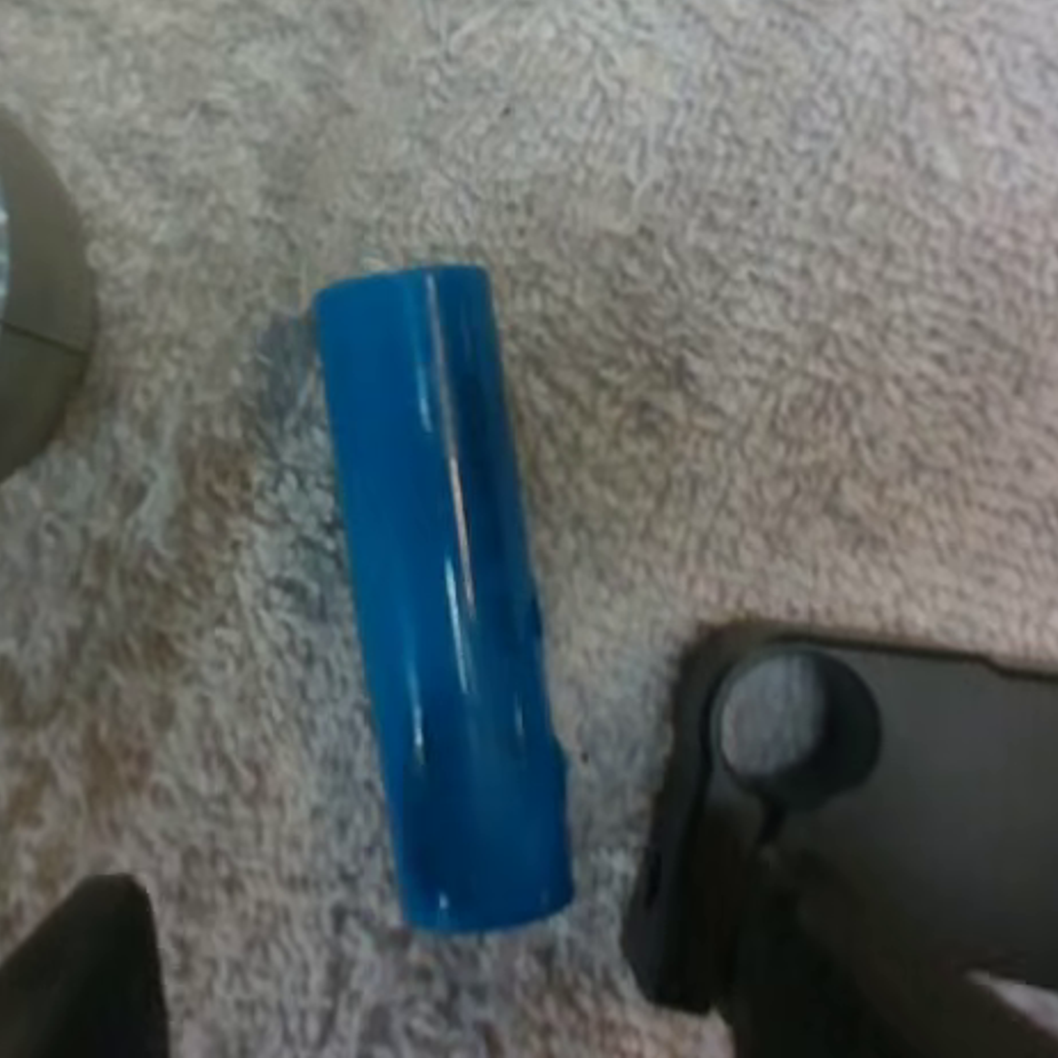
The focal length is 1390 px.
**For my lab report, what is the width of the blue cylinder? (in centimeters) Format: JSON**
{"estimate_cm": 1.8}

**What is the longest measurement of the blue cylinder? (in centimeters) Format: JSON**
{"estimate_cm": 6.4}

**Can you tell how far the blue cylinder is from the camera? (in centimeters) Format: JSON**
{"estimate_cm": 13.5}

